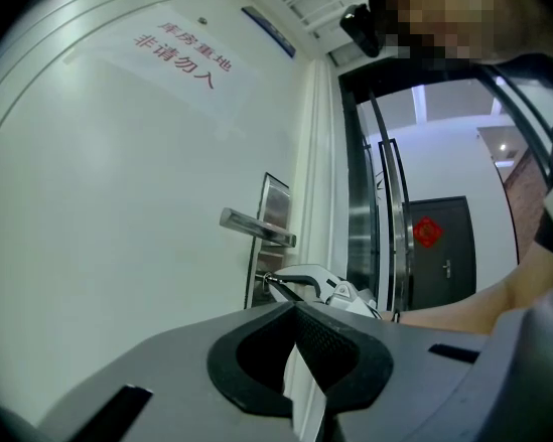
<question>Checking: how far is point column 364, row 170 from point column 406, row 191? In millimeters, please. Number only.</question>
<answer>850</answer>
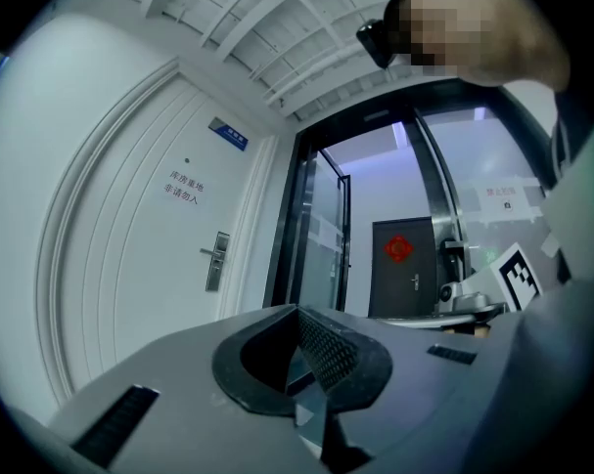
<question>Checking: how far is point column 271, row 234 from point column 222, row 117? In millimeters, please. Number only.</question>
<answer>893</answer>
